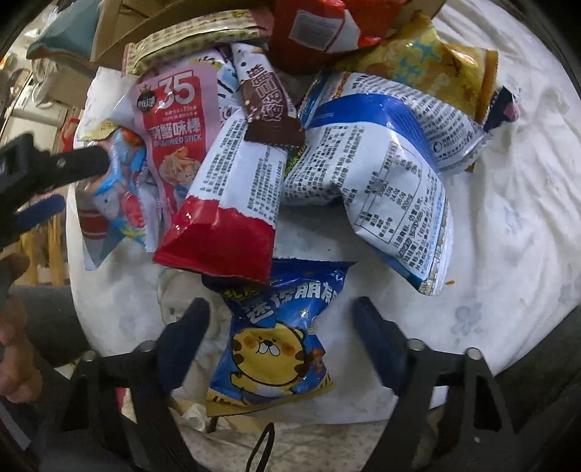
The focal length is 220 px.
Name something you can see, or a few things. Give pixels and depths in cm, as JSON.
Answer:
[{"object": "red-ended white packet", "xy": [229, 203], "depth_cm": 7.8}, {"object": "yellow tiger", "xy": [276, 341], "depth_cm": 8.8}, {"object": "brown bar", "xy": [269, 105], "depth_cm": 8.9}]

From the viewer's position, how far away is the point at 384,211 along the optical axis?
0.072 meters

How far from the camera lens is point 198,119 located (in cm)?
9.3

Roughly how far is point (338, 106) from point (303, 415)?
0.181m

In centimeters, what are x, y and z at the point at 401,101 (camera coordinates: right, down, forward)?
(4.8, -5.7, 6.8)

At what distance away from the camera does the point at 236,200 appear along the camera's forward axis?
3.14 inches

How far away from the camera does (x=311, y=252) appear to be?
0.117 metres

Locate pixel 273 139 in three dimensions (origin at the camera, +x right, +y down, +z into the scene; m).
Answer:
(-0.004, -0.047, 0.094)

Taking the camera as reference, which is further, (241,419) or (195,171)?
(241,419)

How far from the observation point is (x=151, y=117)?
0.091m

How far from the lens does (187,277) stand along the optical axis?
13.6cm

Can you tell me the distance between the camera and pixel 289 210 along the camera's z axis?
12.0 cm

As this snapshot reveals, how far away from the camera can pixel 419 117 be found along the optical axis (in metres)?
0.069

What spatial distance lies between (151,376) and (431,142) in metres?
0.143

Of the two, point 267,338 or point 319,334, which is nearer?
point 267,338

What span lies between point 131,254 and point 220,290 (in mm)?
114

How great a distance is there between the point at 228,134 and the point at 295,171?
0.035 m

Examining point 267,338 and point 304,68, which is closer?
point 267,338
